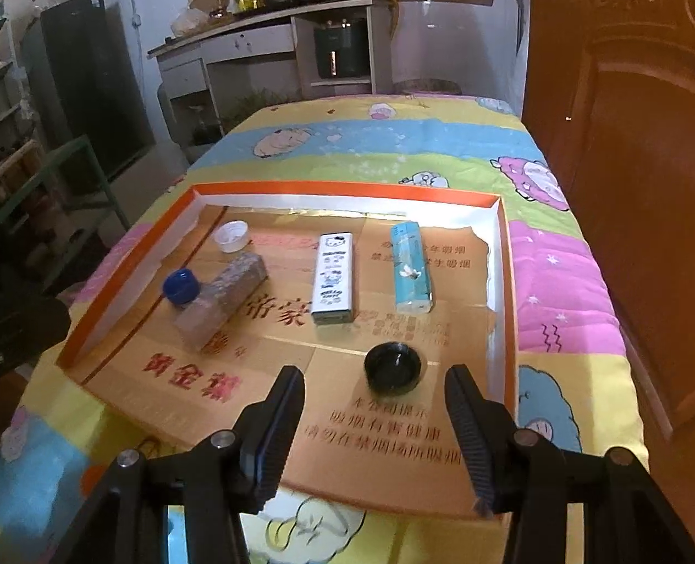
- camera-nearest of the surface at (508, 127) and the black cap @ (393, 368): The black cap @ (393, 368)
- the surface at (398, 446) depth: 15.0 cm
- distance camera to the surface at (446, 24): 130.4 cm
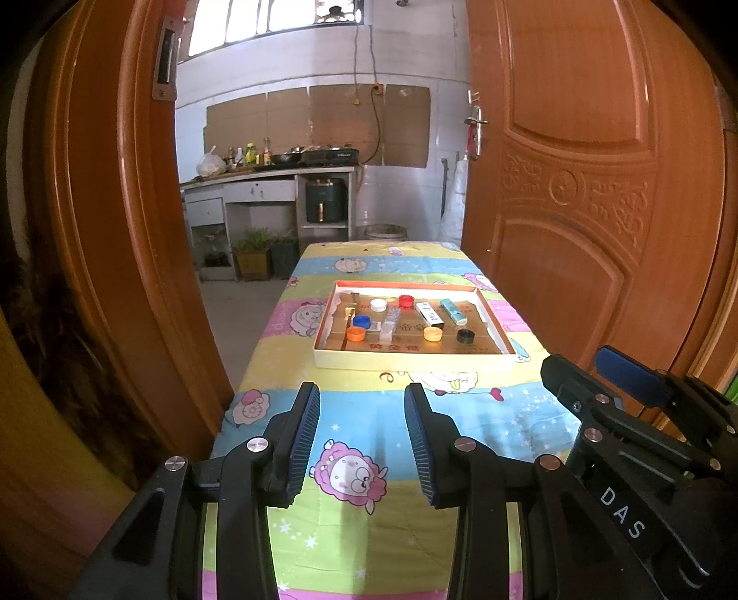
- camera-nearest of the surface at (217, 317) and the teal box @ (452, 310): The teal box @ (452, 310)
- the table @ (369, 415) depth: 33.6 cm
- distance camera to the orange door @ (576, 207): 51.2 cm
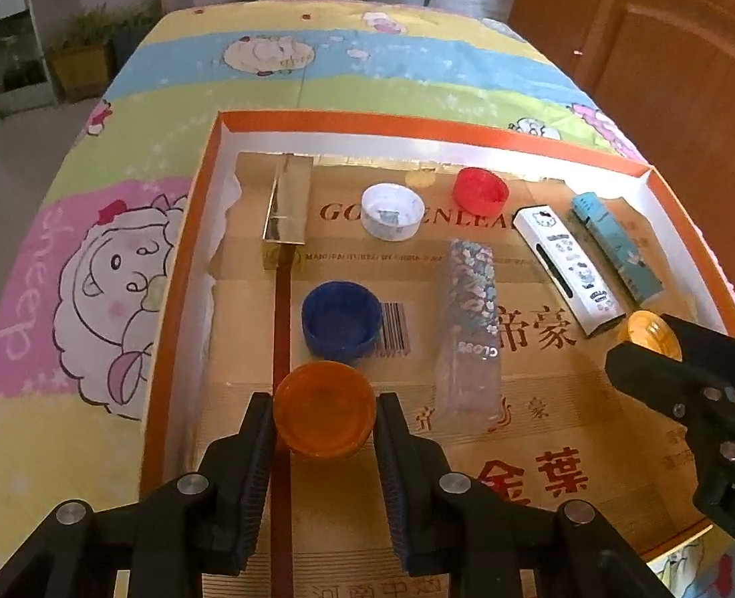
- camera-nearest of the sheep-print cloth @ (81, 275) and the orange cap @ (325, 415): The orange cap
- the orange-rimmed tray @ (201, 188) depth: 16.7 cm
- distance camera to the surface at (93, 399): 13.2 cm
